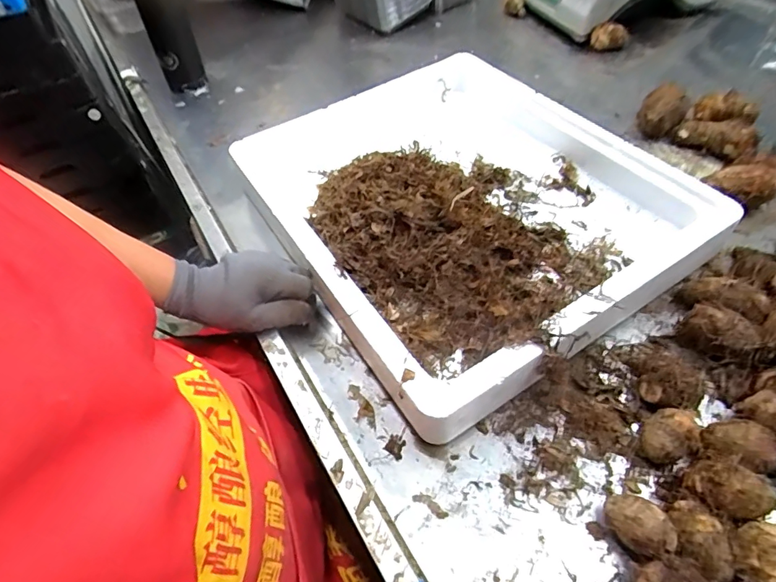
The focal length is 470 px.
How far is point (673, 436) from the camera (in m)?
0.36
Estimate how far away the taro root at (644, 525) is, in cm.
33.3
